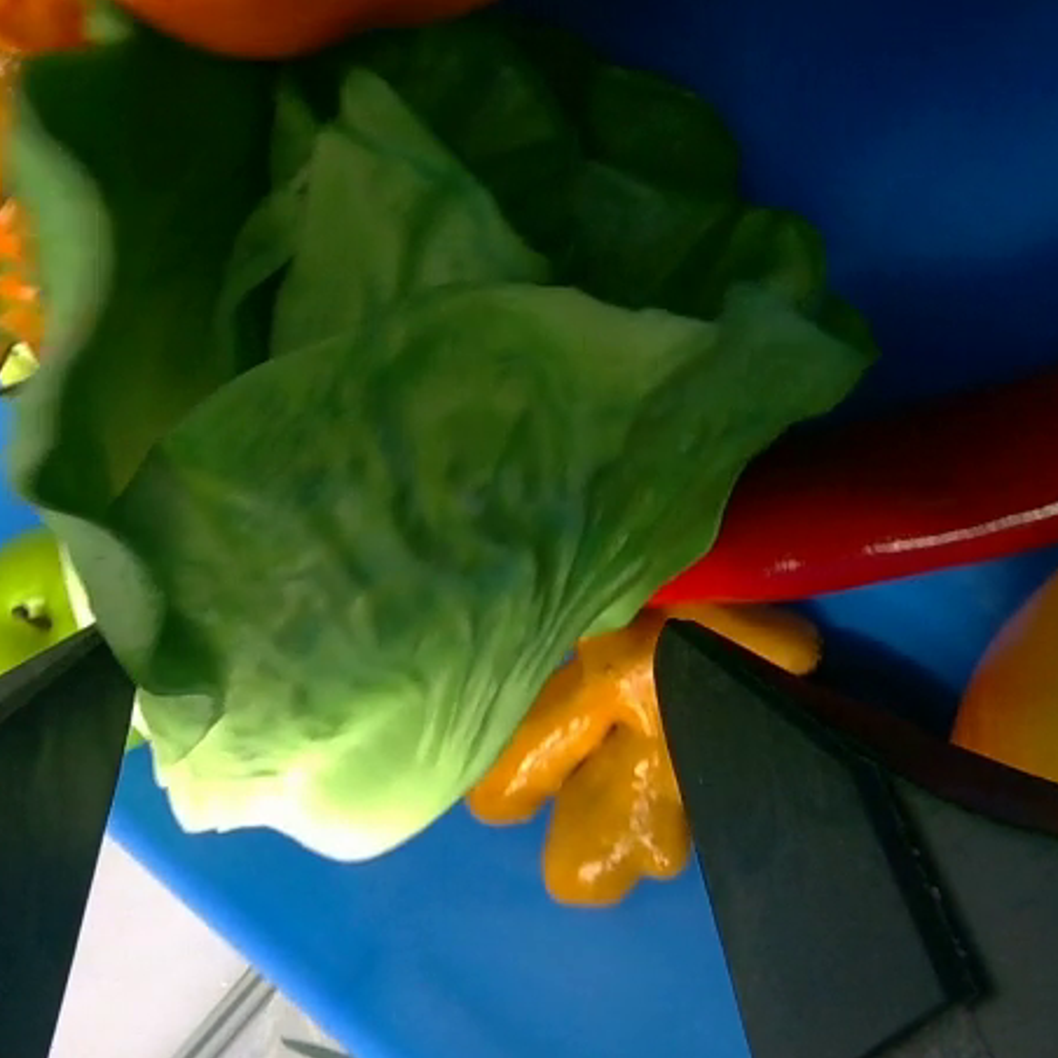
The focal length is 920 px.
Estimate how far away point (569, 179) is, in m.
0.129
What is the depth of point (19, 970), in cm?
10.4
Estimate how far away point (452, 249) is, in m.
0.107
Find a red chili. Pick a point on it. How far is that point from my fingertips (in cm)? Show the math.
Where the fingertips would meet: pixel (394, 644), depth ≈ 14.9 cm
Red chili: pixel (1033, 462), depth ≈ 13.0 cm
Ahead = object depth − fingertip depth = 13.0 − 14.9 = -1.9 cm
Right of the fingertips ≈ 9.2 cm
Down from the fingertips ≈ -2.8 cm
Distance = √(ahead² + right² + down²) = √((-1.9)² + 9.2² + (-2.8)²) = 9.8 cm
